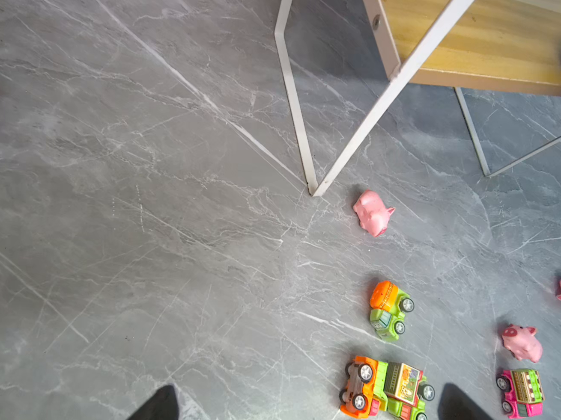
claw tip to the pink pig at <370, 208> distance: 23 cm
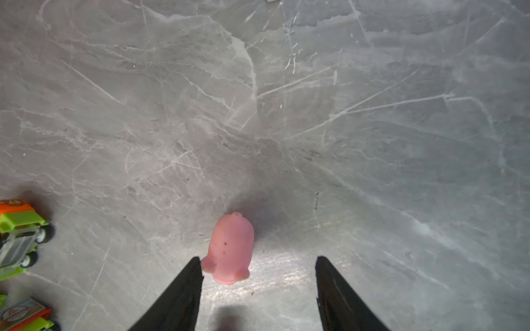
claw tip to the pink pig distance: 3 cm
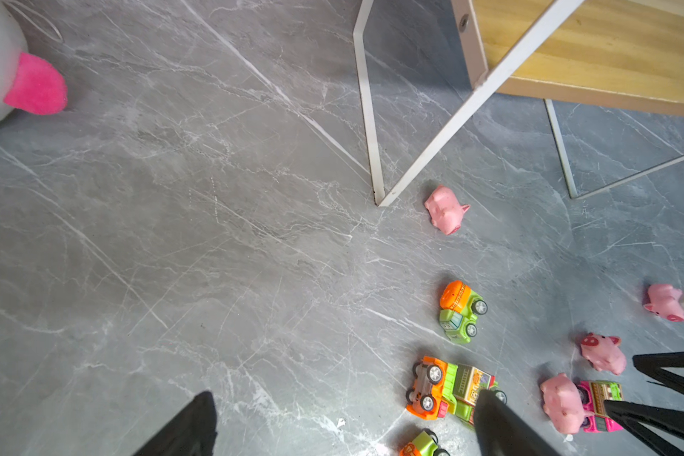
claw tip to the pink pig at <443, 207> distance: 23 cm
